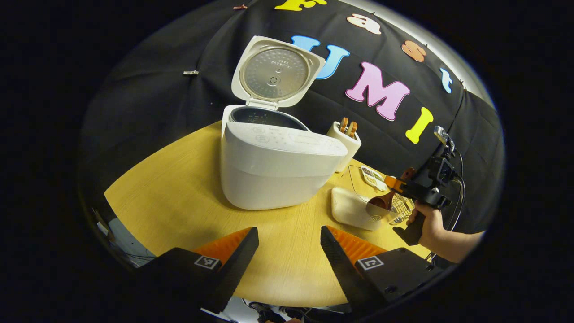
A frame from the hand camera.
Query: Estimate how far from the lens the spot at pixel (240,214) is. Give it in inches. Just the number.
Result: 9.9
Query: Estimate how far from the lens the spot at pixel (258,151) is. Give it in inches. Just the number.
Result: 6.3
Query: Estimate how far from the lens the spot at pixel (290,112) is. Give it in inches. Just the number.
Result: 27.7
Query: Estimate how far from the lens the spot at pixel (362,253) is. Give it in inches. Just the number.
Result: 3.2
